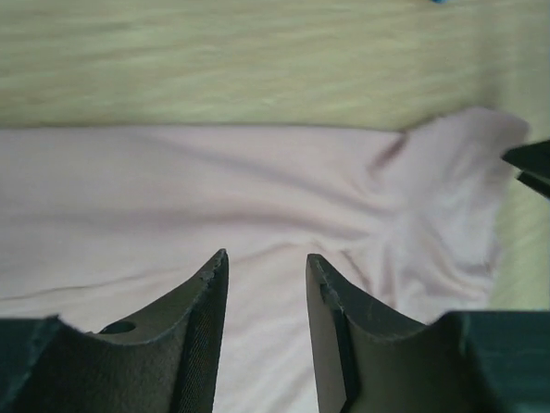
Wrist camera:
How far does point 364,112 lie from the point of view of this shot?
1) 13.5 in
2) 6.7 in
1
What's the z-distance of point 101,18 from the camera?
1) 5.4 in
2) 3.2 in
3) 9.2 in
3
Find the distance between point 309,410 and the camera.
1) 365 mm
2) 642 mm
1
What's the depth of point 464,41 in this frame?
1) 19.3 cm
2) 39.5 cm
2
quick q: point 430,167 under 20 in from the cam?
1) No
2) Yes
2
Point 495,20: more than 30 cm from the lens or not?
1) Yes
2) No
1
